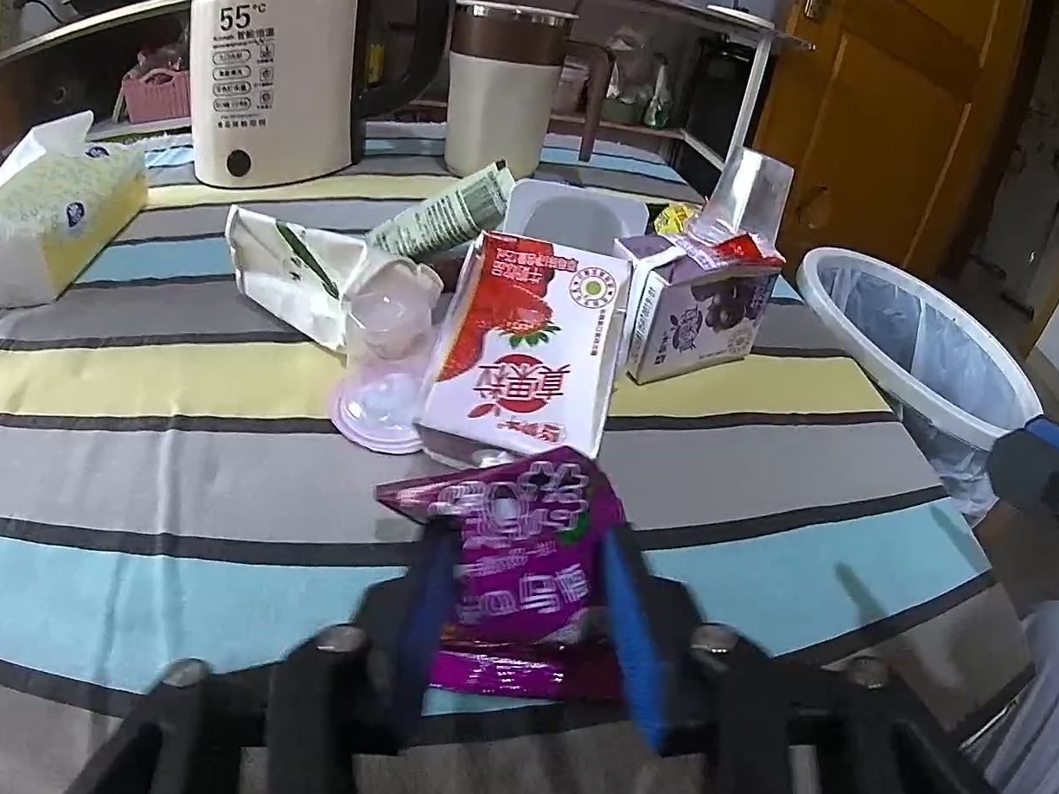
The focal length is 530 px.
If someone said the purple snack wrapper near column 519, row 572 is farther from the camera than the brown-lidded jug, would they be wrong or right? Answer in JSON. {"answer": "wrong"}
Which direction should the crumpled white wrapper near column 295, row 270 be nudged, left or right, to bring it sideways toward the brown-lidded jug in the picture? Answer in JSON. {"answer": "right"}
After rotating the image 180 degrees, would the crumpled white wrapper near column 295, row 270 be shown higher than the purple snack wrapper near column 519, row 572? Answer in JSON. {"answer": "no"}
Which side edge of the image is the crumpled white wrapper near column 295, row 270 close to, right or left? Answer in JSON. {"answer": "left"}
If this photo were flipped left to right, would the white kettle appear to the left or right of the purple snack wrapper near column 519, row 572? Answer in JSON. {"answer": "right"}
A list of the two items meant to run from right to left was accidentally written left to right. Which item heads that mistaken list, the brown-lidded jug or the white kettle? Answer in JSON. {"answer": "the white kettle"}
